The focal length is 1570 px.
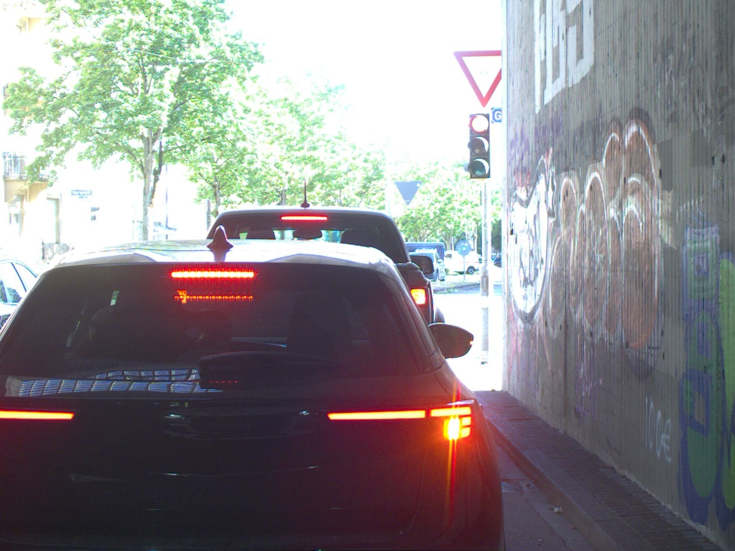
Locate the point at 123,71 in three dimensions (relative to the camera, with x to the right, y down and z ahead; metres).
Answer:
(-8.31, -6.91, 53.60)

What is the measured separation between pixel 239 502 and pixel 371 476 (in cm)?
37

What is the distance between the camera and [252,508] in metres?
4.30

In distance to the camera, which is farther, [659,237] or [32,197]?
[32,197]

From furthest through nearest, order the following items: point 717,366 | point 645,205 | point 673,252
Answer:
point 645,205 → point 673,252 → point 717,366

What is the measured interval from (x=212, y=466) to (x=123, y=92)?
56.6m

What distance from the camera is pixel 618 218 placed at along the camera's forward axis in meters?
10.3

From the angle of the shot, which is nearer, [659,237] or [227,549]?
[227,549]

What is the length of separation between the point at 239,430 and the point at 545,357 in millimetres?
9698

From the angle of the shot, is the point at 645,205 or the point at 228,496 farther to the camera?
the point at 645,205

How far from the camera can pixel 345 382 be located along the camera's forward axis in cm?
452

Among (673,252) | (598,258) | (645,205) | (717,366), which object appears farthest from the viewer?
(598,258)

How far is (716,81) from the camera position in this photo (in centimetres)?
764

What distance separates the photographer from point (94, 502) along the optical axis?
428 centimetres

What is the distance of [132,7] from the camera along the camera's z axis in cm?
5428

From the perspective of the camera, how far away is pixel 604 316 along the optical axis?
1083cm

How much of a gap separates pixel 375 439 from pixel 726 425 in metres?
3.54

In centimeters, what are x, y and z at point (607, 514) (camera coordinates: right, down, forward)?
(132, 131, 867)

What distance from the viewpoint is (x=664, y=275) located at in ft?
29.0

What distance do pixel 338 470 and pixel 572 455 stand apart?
699 centimetres

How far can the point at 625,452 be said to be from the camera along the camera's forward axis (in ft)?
33.0

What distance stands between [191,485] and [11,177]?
58.5 meters

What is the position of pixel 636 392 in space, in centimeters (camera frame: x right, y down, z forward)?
(166, 72, 975)
